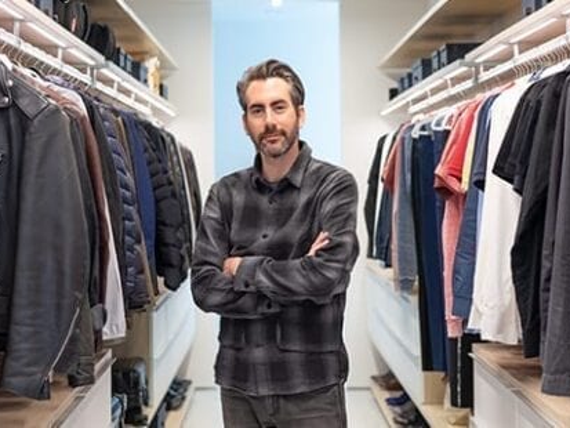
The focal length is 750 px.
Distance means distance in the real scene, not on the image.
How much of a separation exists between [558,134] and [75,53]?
178 cm

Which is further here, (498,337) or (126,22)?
(126,22)

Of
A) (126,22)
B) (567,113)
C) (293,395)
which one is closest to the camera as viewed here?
(567,113)

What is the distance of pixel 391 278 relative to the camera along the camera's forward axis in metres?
4.14

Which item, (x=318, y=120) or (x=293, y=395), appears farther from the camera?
(x=318, y=120)

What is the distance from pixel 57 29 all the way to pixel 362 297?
3503mm

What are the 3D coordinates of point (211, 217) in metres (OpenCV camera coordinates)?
(-0.21, 0.01, 2.11)

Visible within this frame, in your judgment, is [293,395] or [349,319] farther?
[349,319]

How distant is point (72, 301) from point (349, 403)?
148 inches

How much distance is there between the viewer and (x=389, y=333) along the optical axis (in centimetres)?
435

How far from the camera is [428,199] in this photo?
125 inches

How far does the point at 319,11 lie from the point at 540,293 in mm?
4429

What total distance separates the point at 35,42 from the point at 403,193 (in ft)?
5.55

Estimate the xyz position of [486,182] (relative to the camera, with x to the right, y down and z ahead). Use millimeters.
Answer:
(583, -90, 2166)

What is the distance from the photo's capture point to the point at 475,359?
8.27ft

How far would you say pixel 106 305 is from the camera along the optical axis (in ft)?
6.88

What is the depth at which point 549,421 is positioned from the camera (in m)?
1.79

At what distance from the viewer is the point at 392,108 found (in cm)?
492

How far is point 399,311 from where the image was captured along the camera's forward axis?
3.95 metres

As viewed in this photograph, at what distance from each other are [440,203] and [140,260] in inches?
48.6

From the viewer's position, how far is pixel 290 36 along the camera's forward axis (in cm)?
597

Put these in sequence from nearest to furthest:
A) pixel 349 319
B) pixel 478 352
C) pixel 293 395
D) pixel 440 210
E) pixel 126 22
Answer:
pixel 293 395 < pixel 478 352 < pixel 440 210 < pixel 126 22 < pixel 349 319

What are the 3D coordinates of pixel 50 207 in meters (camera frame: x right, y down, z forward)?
(-0.50, -0.01, 1.60)
